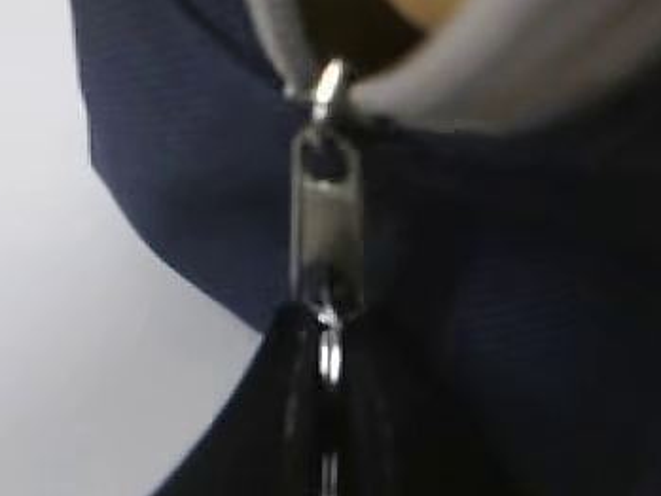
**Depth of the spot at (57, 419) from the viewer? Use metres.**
0.181 m.

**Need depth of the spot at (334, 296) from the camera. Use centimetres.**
It's roughly 11.5 cm from the lens.

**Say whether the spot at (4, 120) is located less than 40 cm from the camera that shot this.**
yes

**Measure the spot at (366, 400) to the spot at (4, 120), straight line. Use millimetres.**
I get 167 mm.

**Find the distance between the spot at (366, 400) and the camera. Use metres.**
Around 0.094 m.

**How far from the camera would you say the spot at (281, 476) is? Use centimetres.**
Somewhere near 8.1 cm.

